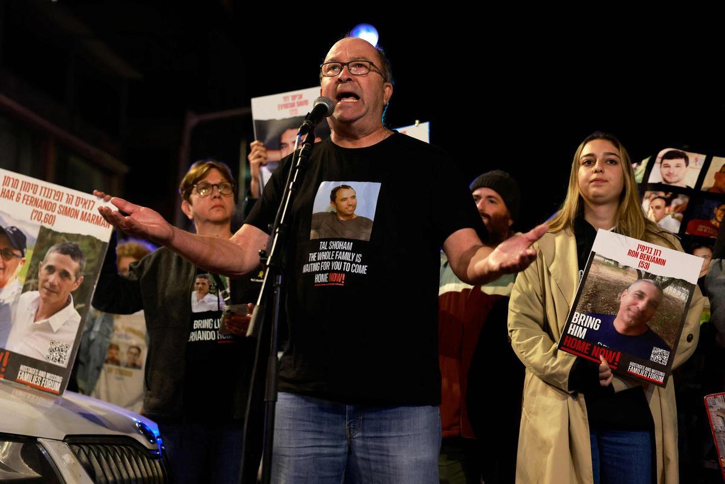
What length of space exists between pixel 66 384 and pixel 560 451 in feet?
6.88

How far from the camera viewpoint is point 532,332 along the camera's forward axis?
2969mm

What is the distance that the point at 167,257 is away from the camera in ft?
12.3

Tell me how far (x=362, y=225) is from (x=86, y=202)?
1662 millimetres

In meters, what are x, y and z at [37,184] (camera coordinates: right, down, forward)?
(-1.51, -0.27, 3.18)

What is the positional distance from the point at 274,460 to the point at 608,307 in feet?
4.85

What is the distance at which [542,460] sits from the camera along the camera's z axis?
2.77 metres

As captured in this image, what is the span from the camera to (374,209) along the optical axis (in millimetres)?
2158

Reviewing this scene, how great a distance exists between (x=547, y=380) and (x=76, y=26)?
26.9 feet

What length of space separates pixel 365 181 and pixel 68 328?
165 cm

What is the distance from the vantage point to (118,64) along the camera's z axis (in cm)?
955

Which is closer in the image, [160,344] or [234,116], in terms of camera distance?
[160,344]

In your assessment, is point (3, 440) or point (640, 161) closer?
point (3, 440)

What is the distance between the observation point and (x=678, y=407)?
348 centimetres

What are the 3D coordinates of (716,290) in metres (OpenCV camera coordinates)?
(1.62, 0.22, 3.12)

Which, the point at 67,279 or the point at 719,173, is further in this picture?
the point at 719,173

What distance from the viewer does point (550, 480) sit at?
2.71 metres

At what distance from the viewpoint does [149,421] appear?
3084mm

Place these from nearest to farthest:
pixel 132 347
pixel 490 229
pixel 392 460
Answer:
1. pixel 392 460
2. pixel 490 229
3. pixel 132 347

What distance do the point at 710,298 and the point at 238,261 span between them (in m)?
2.24

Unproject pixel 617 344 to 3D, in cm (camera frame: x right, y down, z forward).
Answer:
(102, 41, 273)

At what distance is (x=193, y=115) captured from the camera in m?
9.65

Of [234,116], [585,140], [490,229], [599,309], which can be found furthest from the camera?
[234,116]
